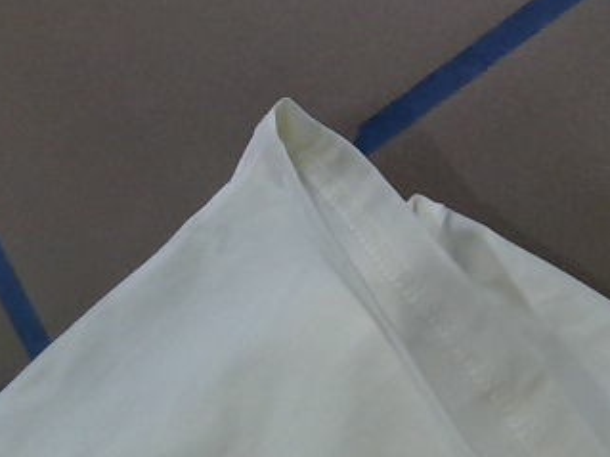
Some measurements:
At what distance from the camera does the point at 123,358 appear? Use mm. Digits only.
Answer: 313
The point at 582,199 — depth? Use mm. Digits only.
Answer: 266
Nearer to camera: the point at 0,157, or the point at 402,322?
Answer: point at 402,322
Length of the straight line joining the point at 582,199 and the point at 18,123? Use mm. Digits only.
Answer: 207
How far is the point at 0,157 from the point at 228,391? Use mm. Digits only.
Answer: 126
please estimate depth for the point at 228,391
Use mm. Digits only.
Answer: 298
Camera-to-point at 364,18 range? Use mm. Digits only.
Answer: 297
